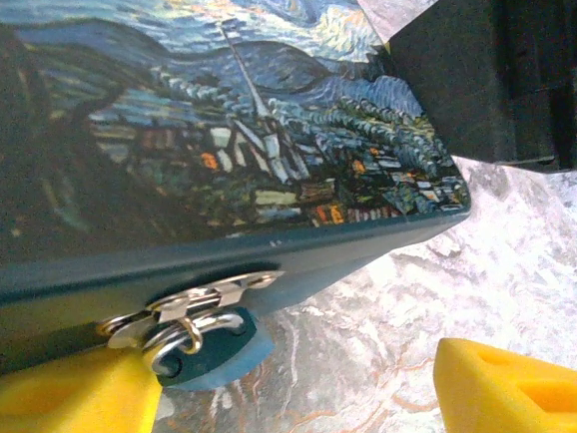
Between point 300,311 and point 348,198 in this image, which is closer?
point 348,198

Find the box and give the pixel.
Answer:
[219, 123]

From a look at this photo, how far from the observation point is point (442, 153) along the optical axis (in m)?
0.109

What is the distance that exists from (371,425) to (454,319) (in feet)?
0.311

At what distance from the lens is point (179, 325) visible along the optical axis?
0.074 m

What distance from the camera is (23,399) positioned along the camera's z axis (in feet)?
0.223

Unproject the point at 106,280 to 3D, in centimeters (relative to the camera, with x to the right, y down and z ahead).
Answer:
(-2.1, 0.7, 4.5)

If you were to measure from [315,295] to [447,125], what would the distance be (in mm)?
82

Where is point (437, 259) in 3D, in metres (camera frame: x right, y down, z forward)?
(0.090, 0.026, 0.236)

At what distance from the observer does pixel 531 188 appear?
1.498 ft

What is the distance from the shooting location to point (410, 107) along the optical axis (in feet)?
0.369

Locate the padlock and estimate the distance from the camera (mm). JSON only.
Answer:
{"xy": [230, 345], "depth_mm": 86}

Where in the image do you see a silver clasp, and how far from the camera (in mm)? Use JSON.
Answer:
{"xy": [193, 300], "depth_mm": 67}

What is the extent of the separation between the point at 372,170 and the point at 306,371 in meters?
0.087

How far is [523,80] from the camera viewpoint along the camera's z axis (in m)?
0.114

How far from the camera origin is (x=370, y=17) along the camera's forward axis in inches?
15.93

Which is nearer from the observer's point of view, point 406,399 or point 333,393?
point 333,393

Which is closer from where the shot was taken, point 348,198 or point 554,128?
point 348,198

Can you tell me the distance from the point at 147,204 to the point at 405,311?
16.7cm

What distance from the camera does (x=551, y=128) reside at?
0.110m
